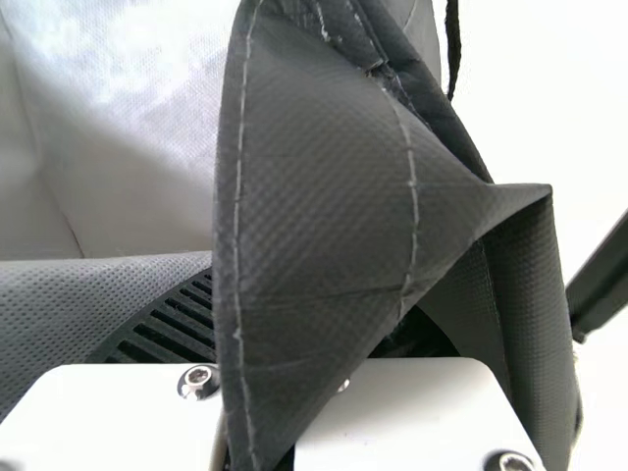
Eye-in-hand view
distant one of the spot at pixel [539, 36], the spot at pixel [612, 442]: the spot at pixel [539, 36]
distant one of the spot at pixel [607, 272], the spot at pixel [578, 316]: the spot at pixel [578, 316]
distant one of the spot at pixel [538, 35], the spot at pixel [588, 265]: the spot at pixel [538, 35]
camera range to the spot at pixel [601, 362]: 0.349 metres
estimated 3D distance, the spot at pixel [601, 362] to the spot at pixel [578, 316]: 0.051 metres
